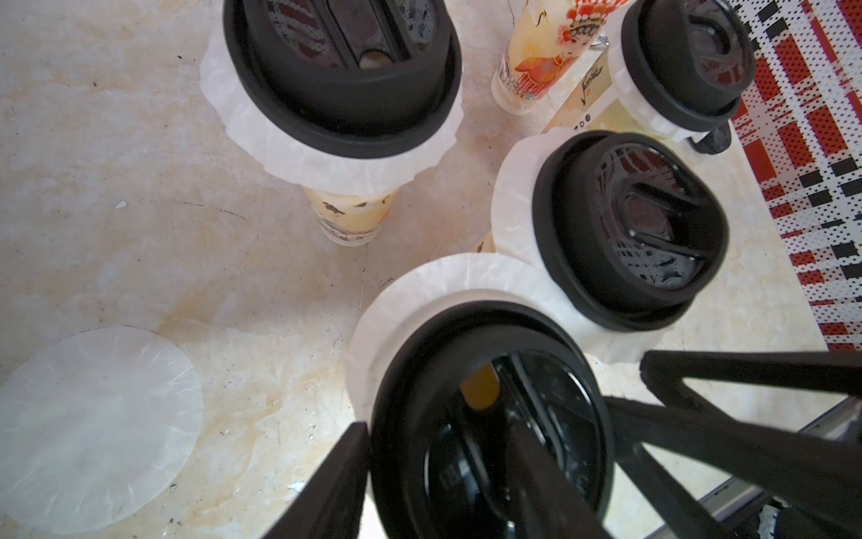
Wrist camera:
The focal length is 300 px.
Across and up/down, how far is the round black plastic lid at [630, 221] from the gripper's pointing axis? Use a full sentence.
To center the round black plastic lid at [630, 221] on the tool axis, the gripper moves 7.7 centimeters to the right and 4.9 centimeters up.

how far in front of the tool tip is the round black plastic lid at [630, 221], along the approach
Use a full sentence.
The along-axis distance from the fingertips to the round black plastic lid at [630, 221] works out to 5.2 centimeters.

